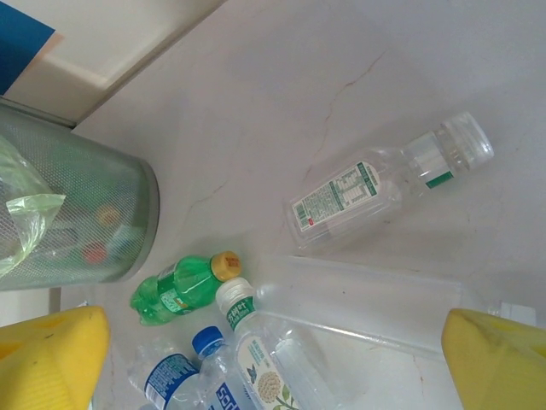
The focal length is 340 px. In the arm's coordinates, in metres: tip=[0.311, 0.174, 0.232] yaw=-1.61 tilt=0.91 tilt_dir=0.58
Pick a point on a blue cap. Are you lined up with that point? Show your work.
Blue cap: at (207, 341)
Going straight down, the gripper lands at: (422, 301)
Error right in the picture ≈ -0.220 m
Error up in the picture ≈ -0.048 m
Picture right, in the arm's axes = (cos(yaw), sin(yaw)) = (cos(-1.61), sin(-1.61)) = (-0.039, -0.999)
Picture up, in the arm's axes = (-sin(yaw), cos(yaw)) = (0.999, -0.039)
Move = error right × picture right + error up × picture up = -0.220 × (-0.039, -0.999) + (-0.048) × (0.999, -0.039) = (-0.039, 0.222) m
Target = tip + move = (0.311, 0.174) + (-0.039, 0.222) = (0.272, 0.396) m
Length of the move = √((-0.039)² + 0.222²) = 0.225 m
Lined up (within 0.02 m)? 0.225 ≥ 0.02, so no
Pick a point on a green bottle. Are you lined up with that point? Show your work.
Green bottle: at (186, 286)
Going straight down, the gripper lands at: (422, 301)
Error right in the picture ≈ -0.240 m
Error up in the picture ≈ 0.009 m
Picture right, in the arm's axes = (cos(yaw), sin(yaw)) = (cos(-1.61), sin(-1.61)) = (-0.039, -0.999)
Picture up, in the arm's axes = (-sin(yaw), cos(yaw)) = (0.999, -0.039)
Move = error right × picture right + error up × picture up = -0.240 × (-0.039, -0.999) + 0.009 × (0.999, -0.039) = (0.018, 0.239) m
Target = tip + move = (0.311, 0.174) + (0.018, 0.239) = (0.329, 0.413) m
Length of the move = √(0.018² + 0.239²) = 0.240 m
Lined up (within 0.02 m)? 0.240 ≥ 0.02, so no
